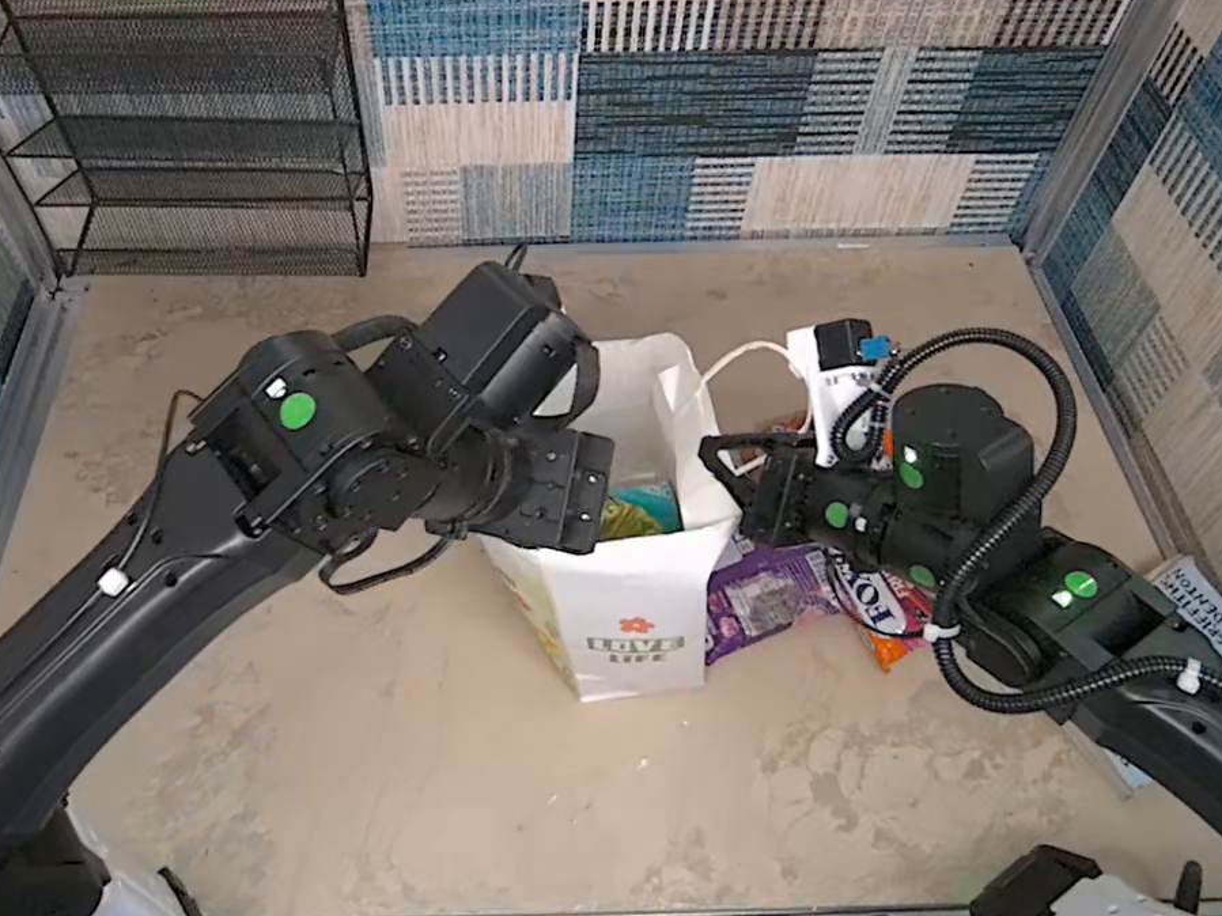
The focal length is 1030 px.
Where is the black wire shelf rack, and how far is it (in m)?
(184, 120), 1.135 m
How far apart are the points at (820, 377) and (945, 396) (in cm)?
9.7
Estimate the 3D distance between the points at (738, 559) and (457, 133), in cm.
55.3
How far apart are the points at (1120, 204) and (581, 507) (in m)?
0.881
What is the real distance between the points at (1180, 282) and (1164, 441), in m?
0.165
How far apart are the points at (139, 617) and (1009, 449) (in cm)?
42.9
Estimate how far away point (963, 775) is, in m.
0.853
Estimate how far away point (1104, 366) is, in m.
1.164
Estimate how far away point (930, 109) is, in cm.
115.6
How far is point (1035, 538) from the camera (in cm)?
57.4
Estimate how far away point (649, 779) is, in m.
0.849
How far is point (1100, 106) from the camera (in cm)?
111.3
